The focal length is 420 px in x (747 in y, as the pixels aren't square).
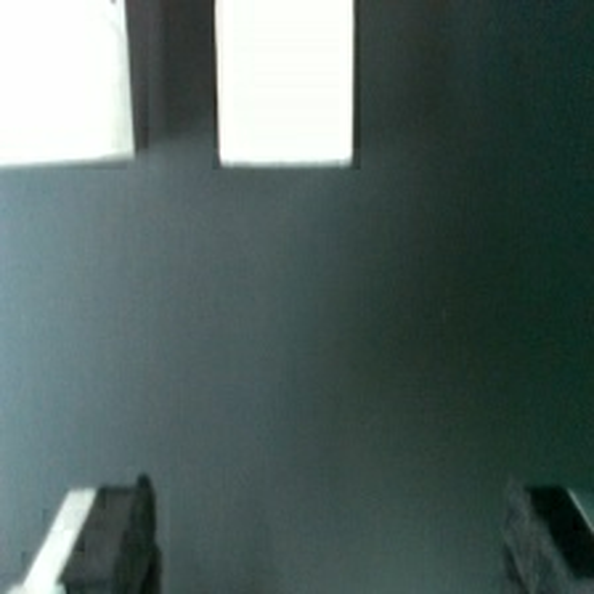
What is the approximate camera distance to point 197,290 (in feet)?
0.450

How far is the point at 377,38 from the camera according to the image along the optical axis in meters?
0.137

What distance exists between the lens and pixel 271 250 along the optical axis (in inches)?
5.48

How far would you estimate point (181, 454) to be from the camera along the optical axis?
0.141 m

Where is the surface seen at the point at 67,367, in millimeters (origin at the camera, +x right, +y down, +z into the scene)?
(-74, 13, 134)

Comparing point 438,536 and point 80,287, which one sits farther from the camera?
point 438,536

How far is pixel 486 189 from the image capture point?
5.75 inches

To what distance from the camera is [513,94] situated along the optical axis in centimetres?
14.5

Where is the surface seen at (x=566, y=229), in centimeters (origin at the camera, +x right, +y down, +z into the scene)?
(9.5, -1.3, 15.1)

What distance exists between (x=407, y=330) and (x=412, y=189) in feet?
0.090

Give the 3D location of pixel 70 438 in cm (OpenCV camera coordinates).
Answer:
(-7.4, 2.7, 13.5)

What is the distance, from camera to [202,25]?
13.1cm

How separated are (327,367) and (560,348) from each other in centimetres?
8.7

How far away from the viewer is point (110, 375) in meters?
0.136

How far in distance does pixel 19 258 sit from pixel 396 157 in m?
0.121

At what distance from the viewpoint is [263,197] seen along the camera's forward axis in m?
0.137

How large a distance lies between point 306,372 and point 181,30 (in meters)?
0.074

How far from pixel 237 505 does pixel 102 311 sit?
5.7 cm

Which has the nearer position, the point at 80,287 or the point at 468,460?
the point at 80,287

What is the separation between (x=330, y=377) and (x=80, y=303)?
0.082 meters
